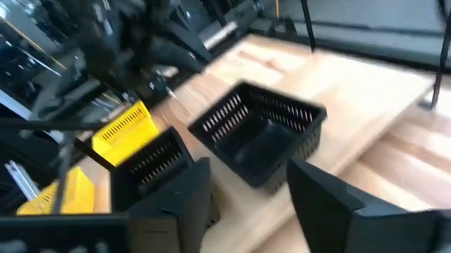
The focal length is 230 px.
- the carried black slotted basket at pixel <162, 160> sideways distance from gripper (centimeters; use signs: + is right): -11.6
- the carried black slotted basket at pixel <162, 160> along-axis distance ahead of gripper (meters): 0.218
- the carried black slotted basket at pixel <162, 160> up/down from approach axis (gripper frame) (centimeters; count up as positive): -11.8
